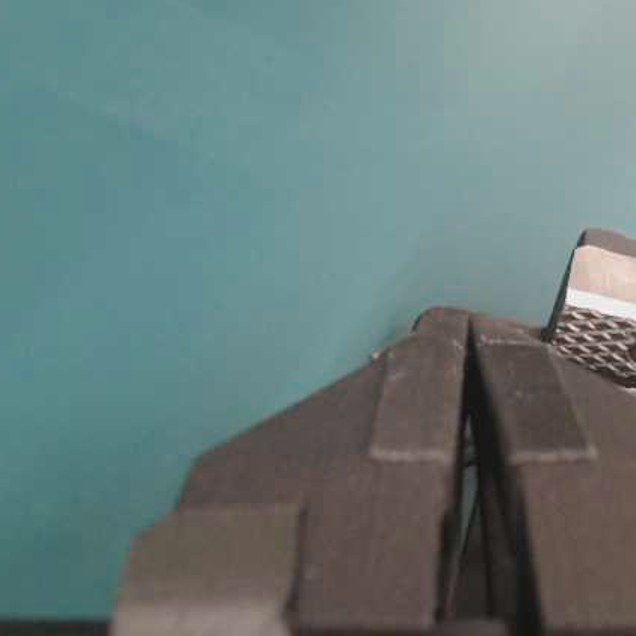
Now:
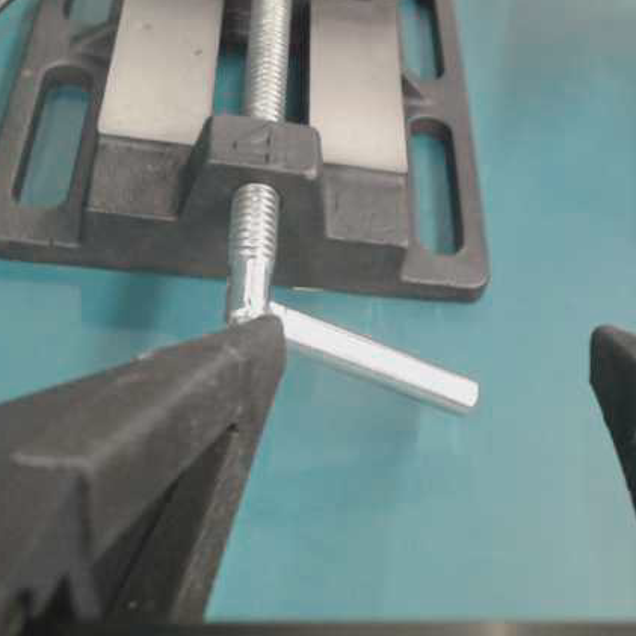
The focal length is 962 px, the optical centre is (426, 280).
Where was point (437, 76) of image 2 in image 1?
out of view
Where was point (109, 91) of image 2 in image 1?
out of view
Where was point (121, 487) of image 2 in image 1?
on the gripper
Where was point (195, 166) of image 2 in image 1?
out of view
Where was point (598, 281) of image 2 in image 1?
out of view
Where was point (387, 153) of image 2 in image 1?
out of view
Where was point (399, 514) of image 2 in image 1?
out of view
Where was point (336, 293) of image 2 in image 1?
out of view
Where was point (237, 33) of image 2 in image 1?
out of view
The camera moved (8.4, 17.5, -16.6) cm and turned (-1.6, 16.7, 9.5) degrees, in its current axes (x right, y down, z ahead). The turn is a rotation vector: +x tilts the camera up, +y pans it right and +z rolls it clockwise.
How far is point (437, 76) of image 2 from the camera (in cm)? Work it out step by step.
Same point in image 1: out of view, so can't triangulate
Depth by eye ≈ 39.6 cm
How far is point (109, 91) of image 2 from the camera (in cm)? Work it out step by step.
Same point in image 1: out of view, so can't triangulate
Depth by eye ≈ 30.4 cm
